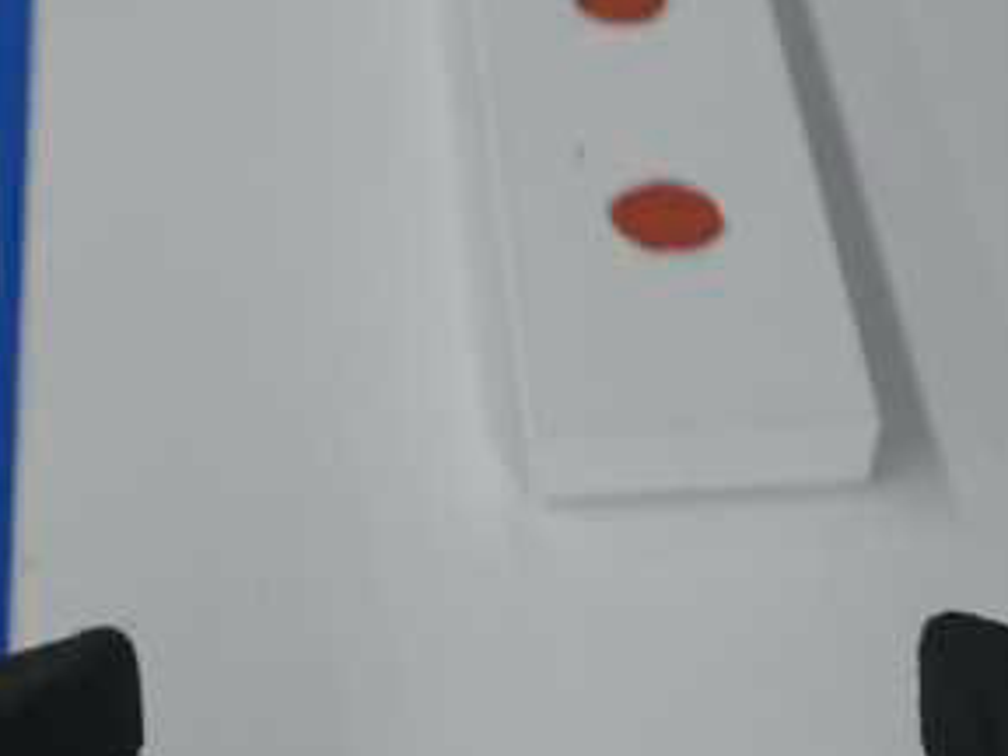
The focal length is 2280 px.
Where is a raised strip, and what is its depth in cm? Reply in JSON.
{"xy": [698, 400], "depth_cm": 36.3}
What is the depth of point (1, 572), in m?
0.367
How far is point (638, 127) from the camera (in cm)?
40.3
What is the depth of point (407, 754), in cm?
33.7
